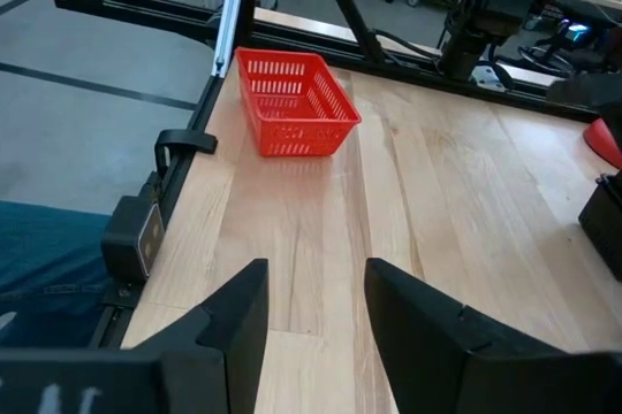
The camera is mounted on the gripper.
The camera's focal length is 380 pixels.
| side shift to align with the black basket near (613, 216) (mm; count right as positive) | 327 |
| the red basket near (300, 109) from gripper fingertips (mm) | 404 |
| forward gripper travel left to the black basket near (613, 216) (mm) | 256 |
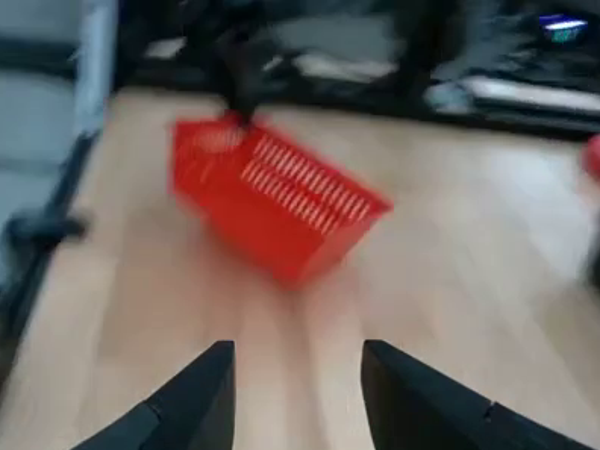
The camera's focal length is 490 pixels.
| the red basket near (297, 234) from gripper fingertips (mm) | 237 |
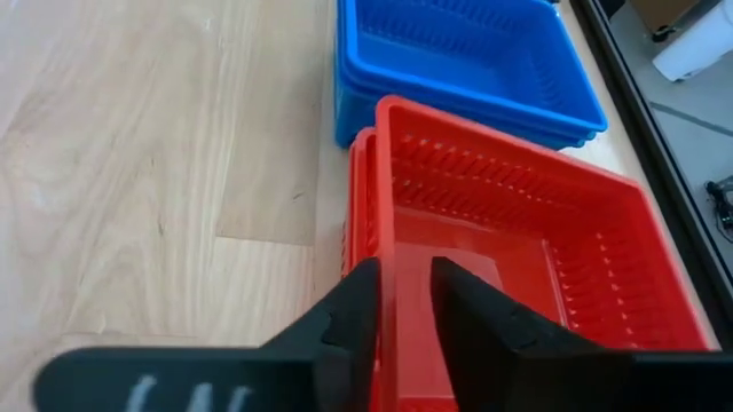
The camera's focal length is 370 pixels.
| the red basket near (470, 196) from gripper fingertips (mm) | 94 |
